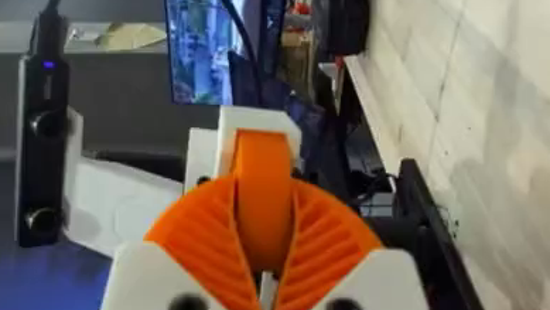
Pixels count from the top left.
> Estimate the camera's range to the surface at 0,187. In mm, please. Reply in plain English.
Seen from the camera, the surface at 0,187 lies at a depth of 2355 millimetres.
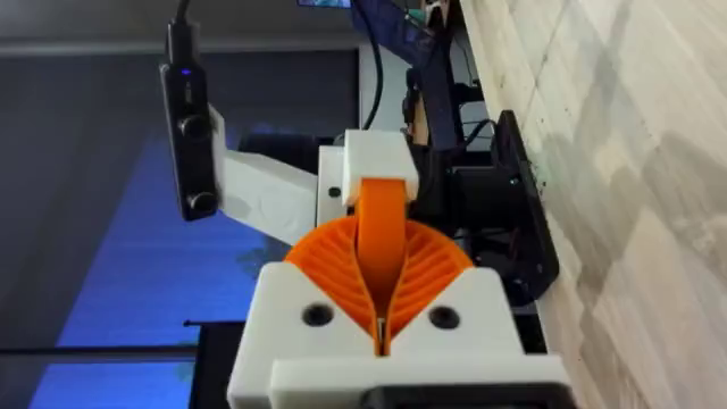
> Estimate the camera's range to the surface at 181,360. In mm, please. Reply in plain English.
Seen from the camera, the surface at 181,360 lies at a depth of 1629 millimetres.
